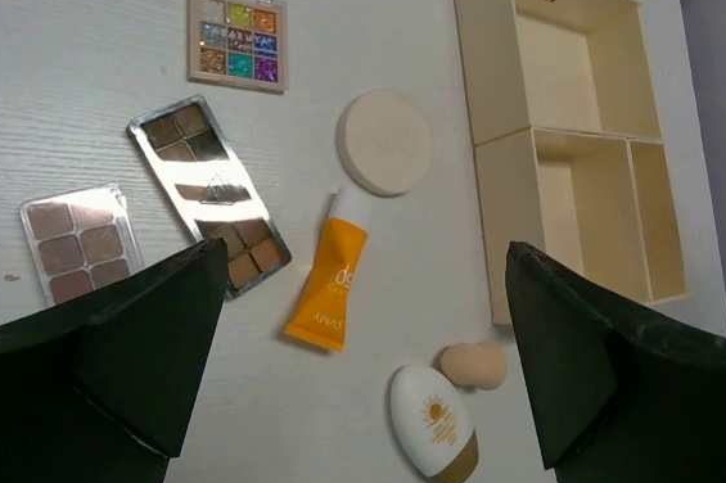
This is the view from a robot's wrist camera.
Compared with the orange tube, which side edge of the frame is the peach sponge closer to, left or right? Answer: right
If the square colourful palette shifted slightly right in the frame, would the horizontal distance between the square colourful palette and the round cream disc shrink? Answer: yes
